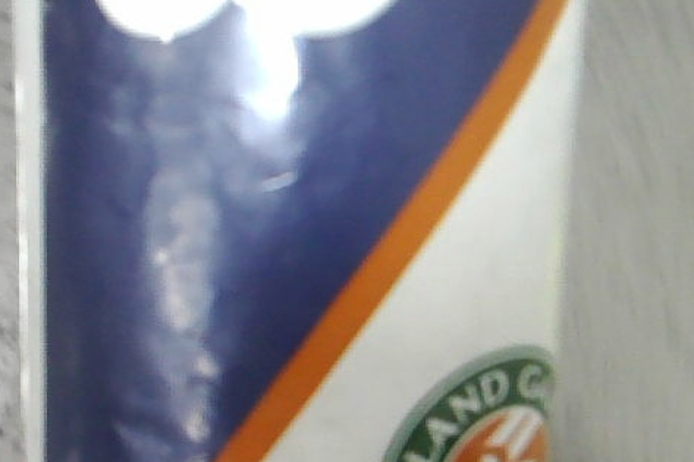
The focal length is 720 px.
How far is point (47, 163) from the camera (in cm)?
6.9
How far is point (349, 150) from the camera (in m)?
0.065
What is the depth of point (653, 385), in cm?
21.5
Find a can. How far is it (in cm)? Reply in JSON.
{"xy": [294, 179], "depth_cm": 6.5}
